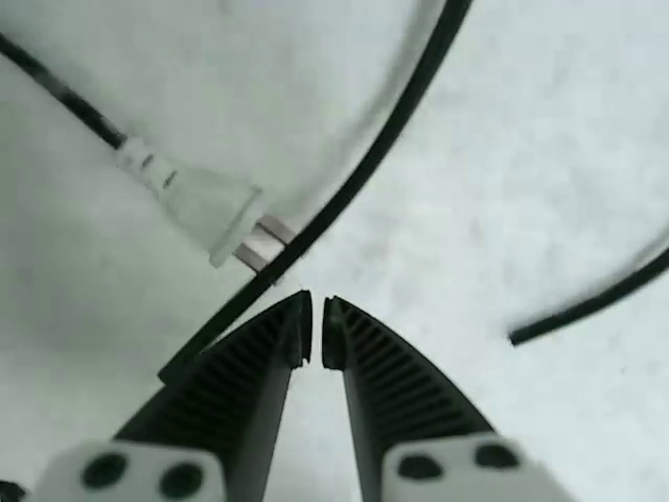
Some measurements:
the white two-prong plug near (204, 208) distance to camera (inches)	5.4
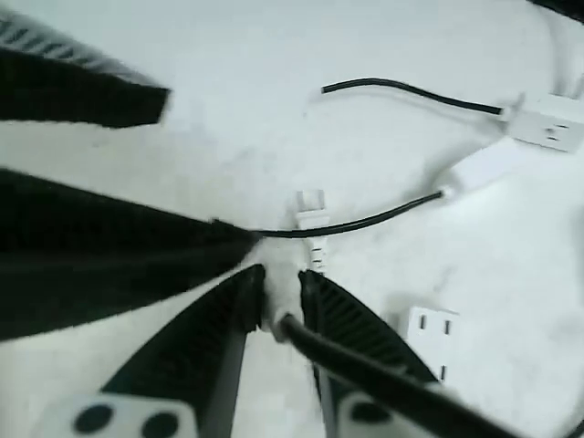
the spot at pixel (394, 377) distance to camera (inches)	3.0
